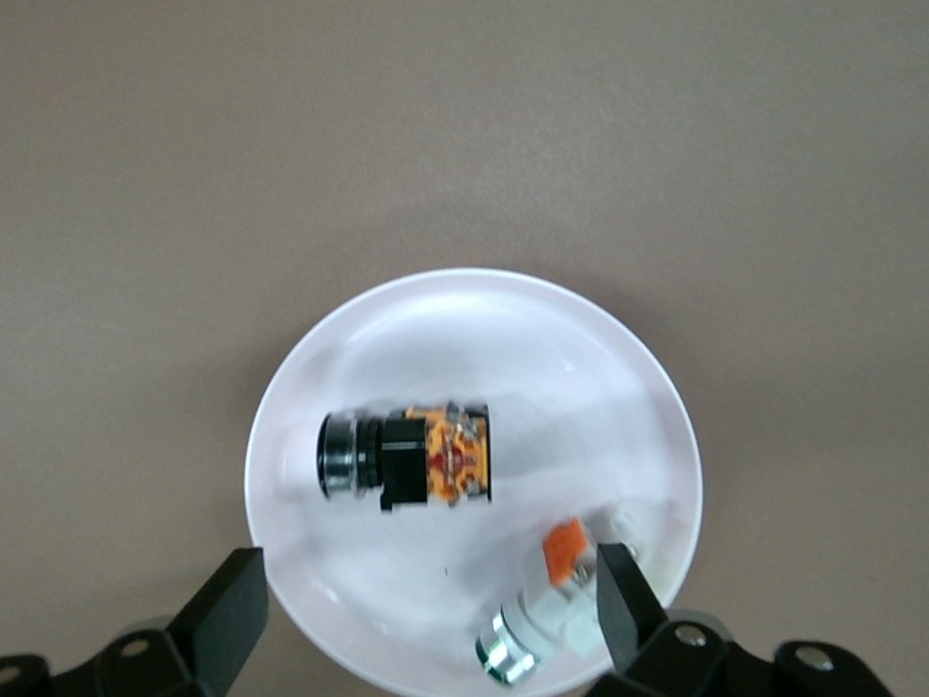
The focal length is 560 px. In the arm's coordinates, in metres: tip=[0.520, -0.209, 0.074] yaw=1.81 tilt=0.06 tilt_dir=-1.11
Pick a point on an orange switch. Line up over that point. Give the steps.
Orange switch: at (408, 456)
Spot straight below the gripper: (446, 489)
Error right in the image ≈ -0.014 m
Error up in the image ≈ 0.014 m
Image right, in the arm's axes = (cos(yaw), sin(yaw)) = (cos(1.81), sin(1.81)) = (-0.237, 0.972)
Image up, in the arm's axes = (-sin(yaw), cos(yaw)) = (-0.972, -0.237)
Move = error right · image right + error up · image up = -0.014 · (-0.237, 0.972) + 0.014 · (-0.972, -0.237) = (-0.010, -0.017) m
Goal = tip + move = (0.520, -0.209) + (-0.010, -0.017) = (0.510, -0.226) m
Length of the move = √((-0.010)² + (-0.017)²) = 0.01972 m
Lined up to begin with (within 0.02 m)? 0.01972 < 0.02, so yes
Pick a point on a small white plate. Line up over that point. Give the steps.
Small white plate: at (479, 349)
Spot straight below the gripper: (446, 489)
Error right in the image ≈ 0.013 m
Error up in the image ≈ 0.051 m
Image right, in the arm's axes = (cos(yaw), sin(yaw)) = (cos(1.81), sin(1.81)) = (-0.237, 0.972)
Image up, in the arm's axes = (-sin(yaw), cos(yaw)) = (-0.972, -0.237)
Move = error right · image right + error up · image up = 0.013 · (-0.237, 0.972) + 0.051 · (-0.972, -0.237) = (-0.053, 0.001) m
Goal = tip + move = (0.520, -0.209) + (-0.053, 0.001) = (0.467, -0.208) m
Length of the move = √((-0.053)² + 0.001²) = 0.053 m
Lined up to begin with (within 0.02 m)? 0.053 ≥ 0.02, so no
